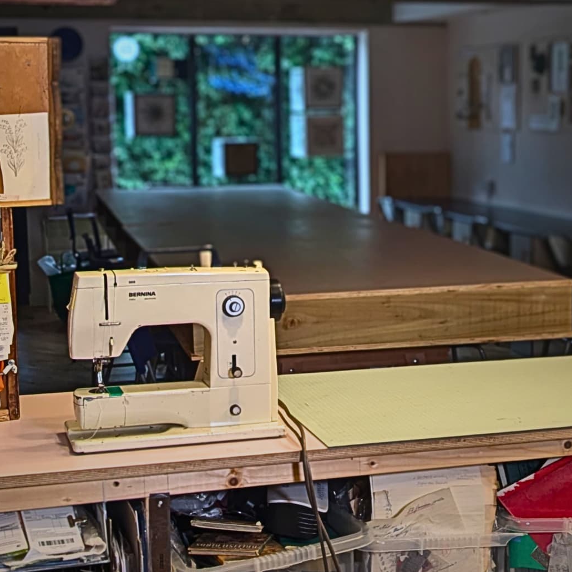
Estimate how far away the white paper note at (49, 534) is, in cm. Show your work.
Endpoints: (26, 535), (80, 527)
True span ≈ 9.1 cm
Span in pixels = √((80 - 26)² + (535 - 527)²) = 55 px
Focal length ≈ 1080 px
Distance = focal length · true span / span in pixels = 1080 · 9.1 / 55 = 178.7 cm
